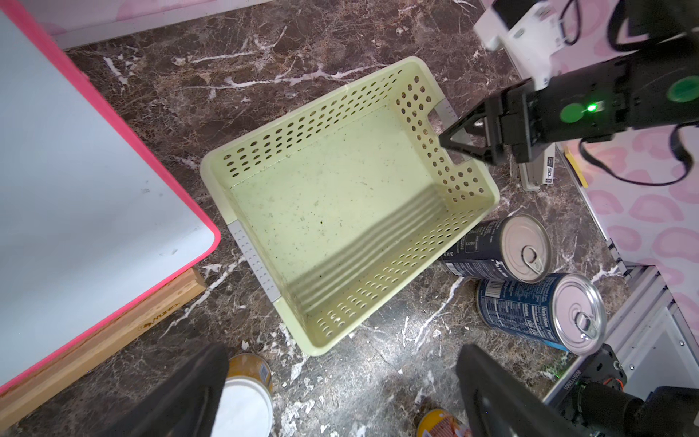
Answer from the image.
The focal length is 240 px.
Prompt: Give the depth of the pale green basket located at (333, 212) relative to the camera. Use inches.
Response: about 13.3 inches

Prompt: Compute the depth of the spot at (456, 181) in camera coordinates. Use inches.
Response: about 13.8 inches

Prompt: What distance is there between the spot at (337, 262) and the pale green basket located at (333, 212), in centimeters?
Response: about 6.5 centimeters

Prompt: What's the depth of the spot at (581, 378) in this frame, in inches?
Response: about 15.7 inches

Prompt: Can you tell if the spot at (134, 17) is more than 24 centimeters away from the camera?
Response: yes

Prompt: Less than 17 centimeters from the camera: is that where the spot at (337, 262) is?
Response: no

